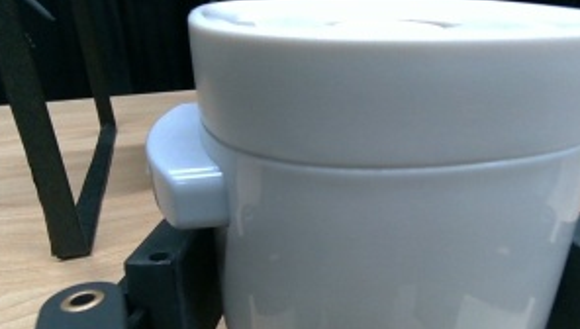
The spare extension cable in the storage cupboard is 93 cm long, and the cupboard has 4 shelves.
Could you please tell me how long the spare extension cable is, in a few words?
93 cm long
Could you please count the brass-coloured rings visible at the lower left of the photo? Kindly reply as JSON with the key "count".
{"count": 1}
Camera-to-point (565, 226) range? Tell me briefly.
The distance between the lens and point (565, 226) is 6.2 cm.
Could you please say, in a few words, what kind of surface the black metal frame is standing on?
A light wooden tabletop
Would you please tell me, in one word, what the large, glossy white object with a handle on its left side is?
Mug
